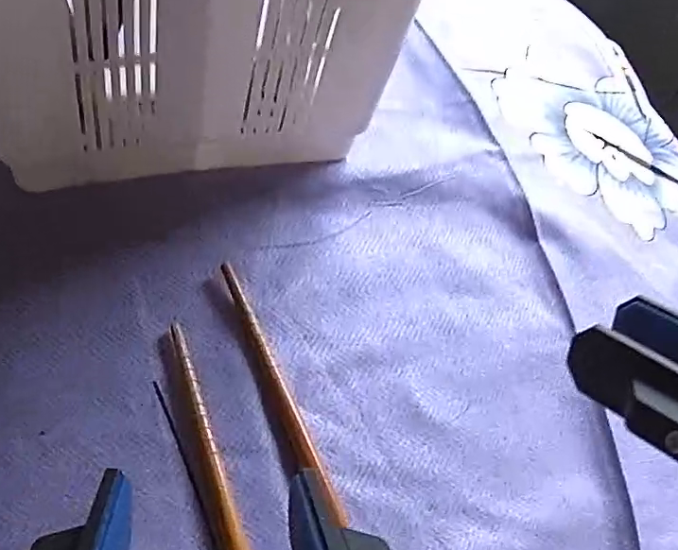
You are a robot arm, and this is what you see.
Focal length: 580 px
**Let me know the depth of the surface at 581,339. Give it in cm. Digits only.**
14.0

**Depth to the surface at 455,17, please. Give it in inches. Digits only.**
12.8

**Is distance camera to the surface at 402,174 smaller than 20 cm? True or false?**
false

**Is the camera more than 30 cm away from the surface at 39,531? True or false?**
false

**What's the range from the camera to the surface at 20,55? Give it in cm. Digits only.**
13.5

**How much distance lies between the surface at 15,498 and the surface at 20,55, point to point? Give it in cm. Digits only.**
12.5

